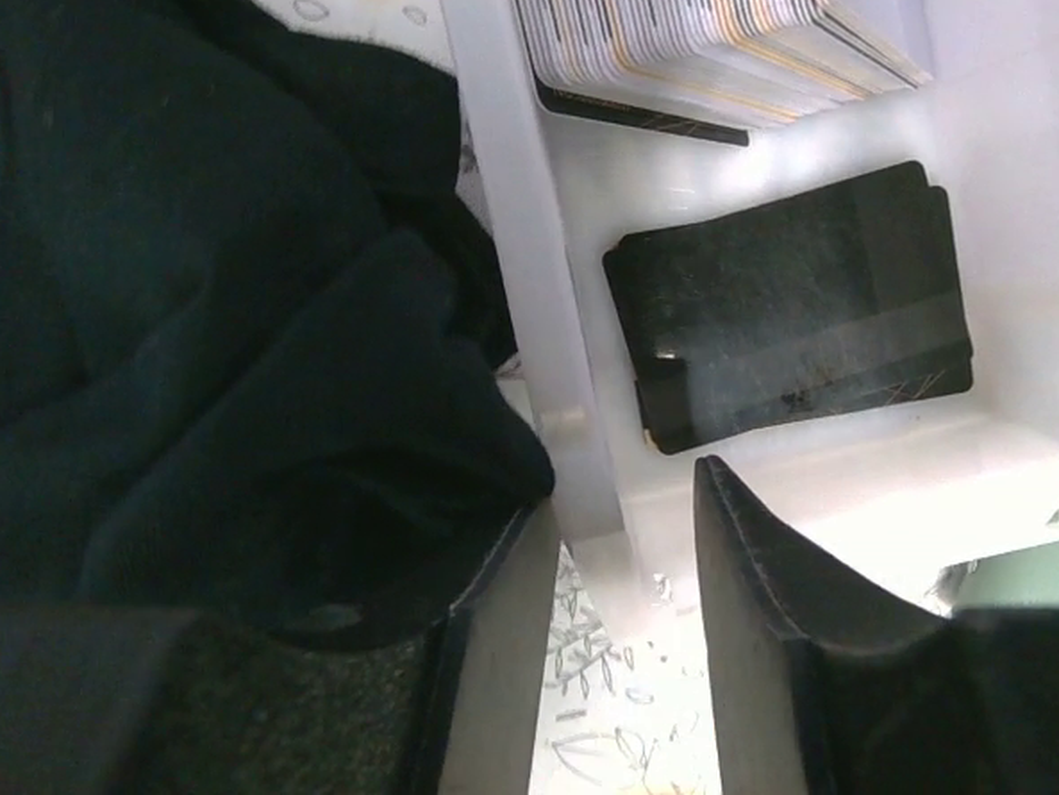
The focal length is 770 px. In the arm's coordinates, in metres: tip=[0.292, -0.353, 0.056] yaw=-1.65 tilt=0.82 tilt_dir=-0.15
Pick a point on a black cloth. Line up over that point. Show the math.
Black cloth: at (199, 420)
Spot straight below the gripper: (630, 471)
Offset right in the picture ≈ -0.056 m
Offset up in the picture ≈ 0.017 m
Picture right, in the arm's axes = (cos(yaw), sin(yaw)) = (cos(-1.65), sin(-1.65)) = (-0.079, -0.997)
Picture up, in the arm's axes = (-sin(yaw), cos(yaw)) = (0.997, -0.079)
Move = offset right × picture right + offset up × picture up = -0.056 × (-0.079, -0.997) + 0.017 × (0.997, -0.079) = (0.021, 0.054) m
Target = tip + move = (0.292, -0.353) + (0.021, 0.054) = (0.313, -0.299) m
Length of the move = √(0.021² + 0.054²) = 0.058 m
Already lined up (within 0.02 m)? 0.058 ≥ 0.02, so no
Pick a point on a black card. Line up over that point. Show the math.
Black card: at (786, 302)
Spot straight below the gripper: (630, 471)
Offset right in the picture ≈ 0.042 m
Offset up in the picture ≈ 0.035 m
Picture right, in the arm's axes = (cos(yaw), sin(yaw)) = (cos(-1.65), sin(-1.65)) = (-0.079, -0.997)
Picture up, in the arm's axes = (-sin(yaw), cos(yaw)) = (0.997, -0.079)
Move = offset right × picture right + offset up × picture up = 0.042 × (-0.079, -0.997) + 0.035 × (0.997, -0.079) = (0.032, -0.045) m
Target = tip + move = (0.292, -0.353) + (0.032, -0.045) = (0.324, -0.398) m
Length of the move = √(0.032² + (-0.045)²) = 0.055 m
Already lined up (within 0.02 m)? 0.055 ≥ 0.02, so no
